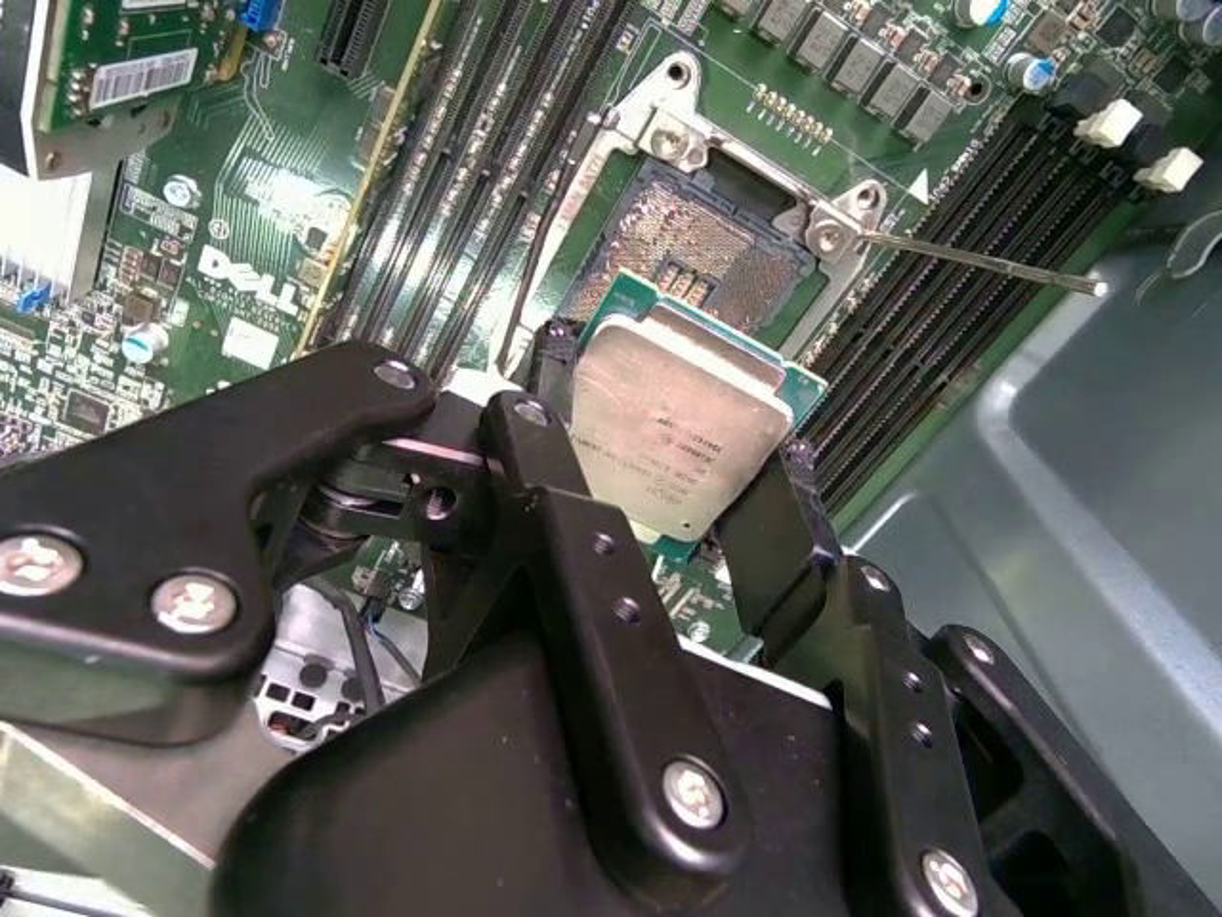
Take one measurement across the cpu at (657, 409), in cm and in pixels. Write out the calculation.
Real span ~ 4.3 cm
Endpoints: (576, 362), (761, 469)
Span in the image = sqrt((761 - 576)**2 + (469 - 362)**2) = 214 px
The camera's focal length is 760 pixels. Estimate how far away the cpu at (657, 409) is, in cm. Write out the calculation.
Depth = focal length * real span / span in the image = 760 * 4.3 / 214 = 15.3 cm
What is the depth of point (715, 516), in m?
0.160
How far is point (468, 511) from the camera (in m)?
0.108
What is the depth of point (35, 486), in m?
0.063
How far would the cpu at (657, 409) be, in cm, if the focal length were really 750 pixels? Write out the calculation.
Depth = focal length * real span / span in the image = 750 * 4.3 / 214 = 15.1 cm
